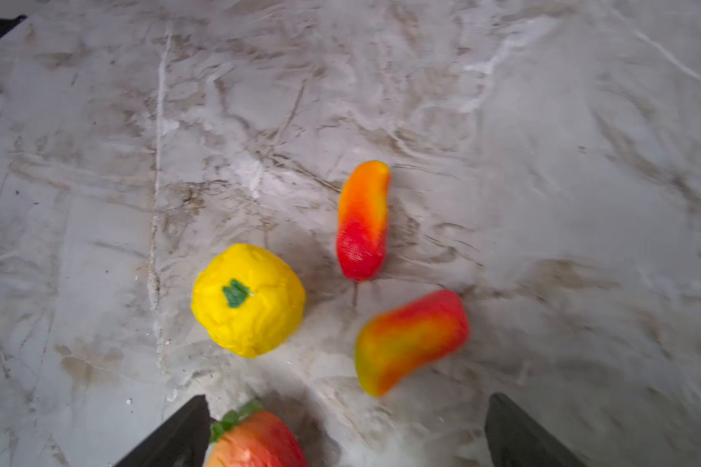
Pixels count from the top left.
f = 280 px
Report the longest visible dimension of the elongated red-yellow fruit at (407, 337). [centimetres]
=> 7.6 centimetres.
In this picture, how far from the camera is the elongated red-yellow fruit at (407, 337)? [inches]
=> 6.6 inches.
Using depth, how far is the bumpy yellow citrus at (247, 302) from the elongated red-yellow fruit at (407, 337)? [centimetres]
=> 9.4 centimetres.
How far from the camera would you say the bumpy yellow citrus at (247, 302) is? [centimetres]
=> 15.6 centimetres.
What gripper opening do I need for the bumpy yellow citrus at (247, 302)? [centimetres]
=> 6.1 centimetres.
